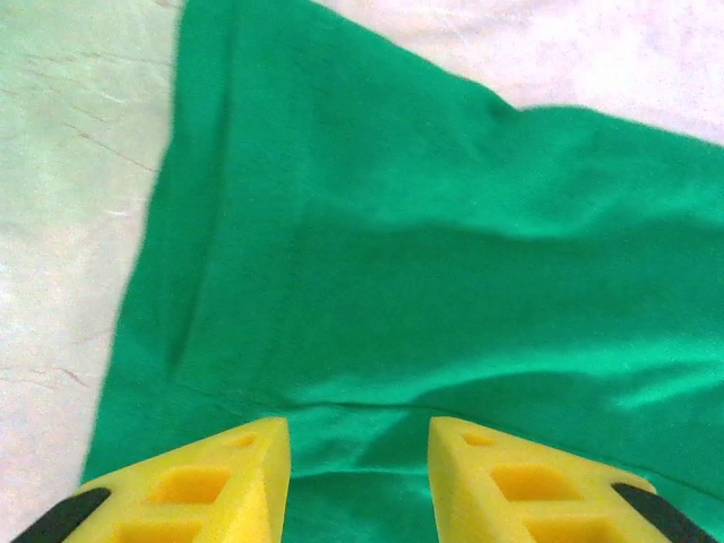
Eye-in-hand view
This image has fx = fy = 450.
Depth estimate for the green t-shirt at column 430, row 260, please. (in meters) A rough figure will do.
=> Approximately 0.11 meters
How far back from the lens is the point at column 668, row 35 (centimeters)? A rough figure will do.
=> Approximately 11 centimeters
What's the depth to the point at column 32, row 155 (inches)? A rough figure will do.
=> Approximately 4 inches
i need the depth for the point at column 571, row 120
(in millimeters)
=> Approximately 103 millimeters
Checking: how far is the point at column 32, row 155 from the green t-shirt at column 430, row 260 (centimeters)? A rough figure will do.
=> Approximately 10 centimeters
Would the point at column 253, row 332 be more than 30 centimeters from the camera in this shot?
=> No
